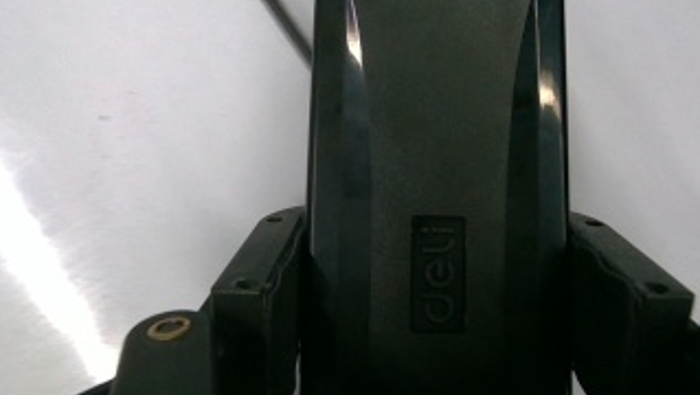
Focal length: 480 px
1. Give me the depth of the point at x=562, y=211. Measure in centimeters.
7.5 cm
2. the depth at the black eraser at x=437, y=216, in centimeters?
7.5 cm
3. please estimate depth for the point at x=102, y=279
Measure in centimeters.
10.9 cm
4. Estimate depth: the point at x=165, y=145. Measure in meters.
0.115 m
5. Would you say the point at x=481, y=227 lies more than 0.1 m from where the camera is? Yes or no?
no
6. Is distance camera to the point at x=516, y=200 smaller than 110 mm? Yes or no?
yes
